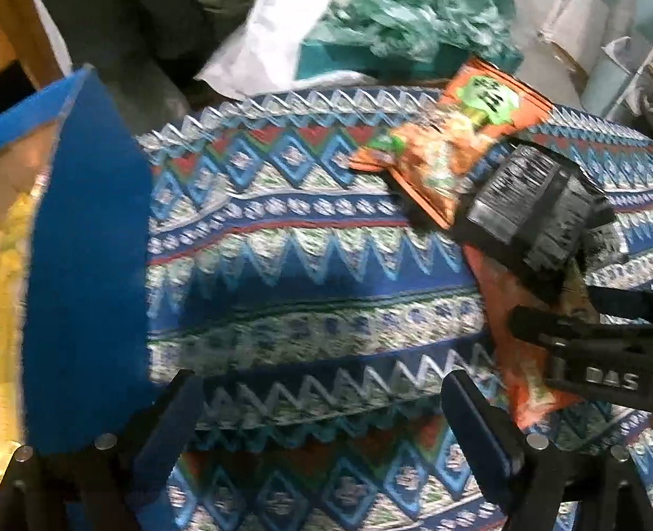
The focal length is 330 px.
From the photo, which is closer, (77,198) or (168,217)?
(77,198)

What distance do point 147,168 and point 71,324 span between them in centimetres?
15.1

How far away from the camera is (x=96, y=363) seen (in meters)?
0.114

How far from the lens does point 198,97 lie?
60.1 centimetres

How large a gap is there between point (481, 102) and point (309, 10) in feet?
0.801

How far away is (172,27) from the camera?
31.8 centimetres

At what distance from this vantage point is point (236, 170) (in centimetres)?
20.4

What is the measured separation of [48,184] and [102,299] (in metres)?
0.063

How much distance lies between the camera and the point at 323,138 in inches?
8.84

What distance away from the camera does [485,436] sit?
7.3 cm

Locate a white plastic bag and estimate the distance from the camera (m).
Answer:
(286, 12), 0.291 m

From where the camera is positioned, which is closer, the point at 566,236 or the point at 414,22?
the point at 566,236

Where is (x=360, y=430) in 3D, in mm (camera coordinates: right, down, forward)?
(18, 84, 152)

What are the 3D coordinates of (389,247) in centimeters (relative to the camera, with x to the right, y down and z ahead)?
(4.0, -1.1, 20.2)

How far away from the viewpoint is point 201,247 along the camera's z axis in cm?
19.4

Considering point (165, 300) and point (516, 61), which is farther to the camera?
point (516, 61)

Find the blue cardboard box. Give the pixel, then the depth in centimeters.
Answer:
(83,269), 11.7 centimeters

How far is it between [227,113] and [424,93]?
0.531 feet

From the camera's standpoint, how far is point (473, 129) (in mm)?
182

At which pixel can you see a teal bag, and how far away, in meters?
[403,24], 0.259 meters
